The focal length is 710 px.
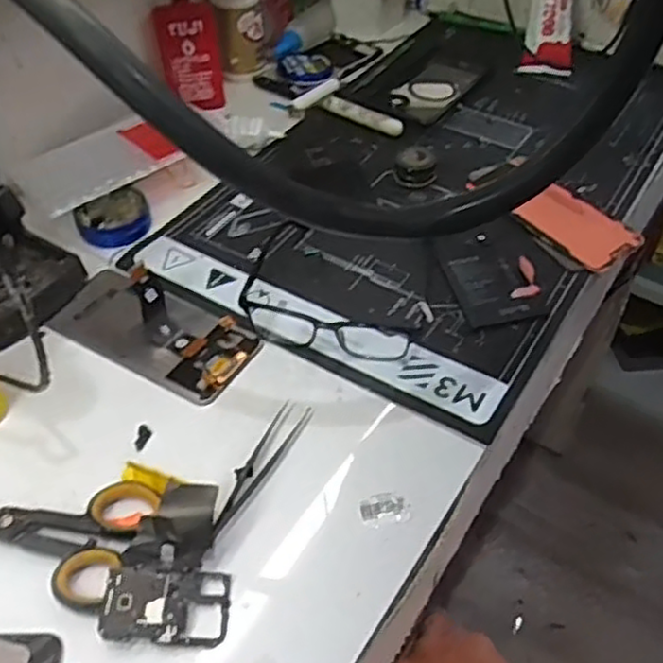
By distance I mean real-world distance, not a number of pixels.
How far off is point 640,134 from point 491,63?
21.0 cm

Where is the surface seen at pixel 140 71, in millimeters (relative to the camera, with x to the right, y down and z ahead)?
(-79, -108, 302)

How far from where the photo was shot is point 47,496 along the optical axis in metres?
0.446

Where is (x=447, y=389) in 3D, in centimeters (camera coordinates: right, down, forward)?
(8.3, 4.1, 49.6)

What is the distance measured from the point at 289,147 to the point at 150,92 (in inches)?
16.42

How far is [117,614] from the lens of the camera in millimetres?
381

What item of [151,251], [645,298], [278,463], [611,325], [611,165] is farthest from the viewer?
[645,298]

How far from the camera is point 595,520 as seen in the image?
4.084 ft

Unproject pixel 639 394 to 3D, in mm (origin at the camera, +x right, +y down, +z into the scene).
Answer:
(662, 136, 1481)

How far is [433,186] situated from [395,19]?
0.335m

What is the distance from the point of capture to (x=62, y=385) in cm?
50.7

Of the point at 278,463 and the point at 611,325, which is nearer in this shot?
the point at 278,463

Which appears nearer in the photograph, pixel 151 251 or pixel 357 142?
pixel 151 251

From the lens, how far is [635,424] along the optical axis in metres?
1.415

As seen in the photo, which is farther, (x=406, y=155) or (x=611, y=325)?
(x=611, y=325)

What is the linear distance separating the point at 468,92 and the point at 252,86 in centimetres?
23.9

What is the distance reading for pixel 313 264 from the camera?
0.581m

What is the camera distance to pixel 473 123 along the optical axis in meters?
0.734

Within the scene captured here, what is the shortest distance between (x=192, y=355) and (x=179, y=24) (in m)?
0.373

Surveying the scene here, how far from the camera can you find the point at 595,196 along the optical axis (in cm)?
63.9

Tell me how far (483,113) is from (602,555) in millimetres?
840

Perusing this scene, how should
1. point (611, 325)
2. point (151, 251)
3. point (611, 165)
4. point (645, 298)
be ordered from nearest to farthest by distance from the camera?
point (151, 251) → point (611, 165) → point (611, 325) → point (645, 298)

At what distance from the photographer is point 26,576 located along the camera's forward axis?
407 mm
